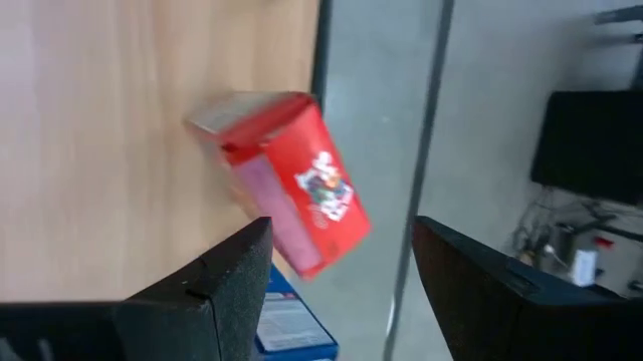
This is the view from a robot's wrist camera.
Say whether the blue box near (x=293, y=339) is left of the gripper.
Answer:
Yes.
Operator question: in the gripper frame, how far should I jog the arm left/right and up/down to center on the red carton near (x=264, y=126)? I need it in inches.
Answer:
Shift 1.3 inches to the left and 1.1 inches up.
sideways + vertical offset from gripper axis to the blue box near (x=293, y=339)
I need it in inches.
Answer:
The sideways and vertical offset from the gripper's axis to the blue box near (x=293, y=339) is 0.9 inches to the left and 2.8 inches down.
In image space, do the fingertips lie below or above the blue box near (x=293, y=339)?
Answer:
In the image, the fingertips are above the blue box near (x=293, y=339).
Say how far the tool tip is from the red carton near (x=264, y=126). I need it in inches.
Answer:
I estimate 2.2 inches.
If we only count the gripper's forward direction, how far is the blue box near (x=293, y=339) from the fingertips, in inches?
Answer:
Roughly 1.0 inches ahead of the tips.
